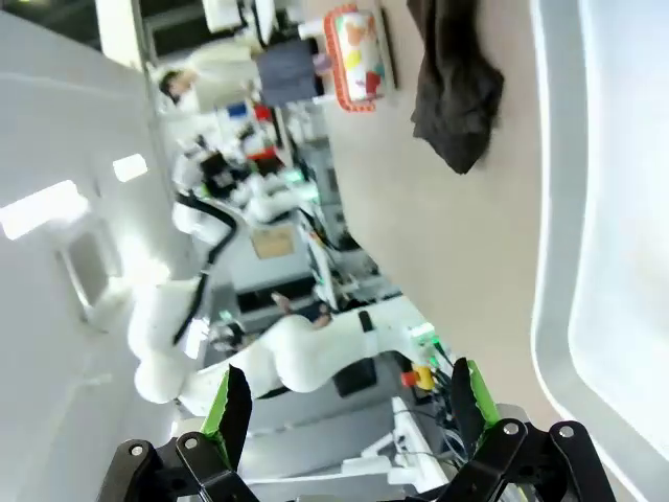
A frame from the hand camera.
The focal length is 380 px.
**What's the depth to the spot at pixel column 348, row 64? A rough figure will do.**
411 mm

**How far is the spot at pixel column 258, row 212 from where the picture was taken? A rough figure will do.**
2294 mm

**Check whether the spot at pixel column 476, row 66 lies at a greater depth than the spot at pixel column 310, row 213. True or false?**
false

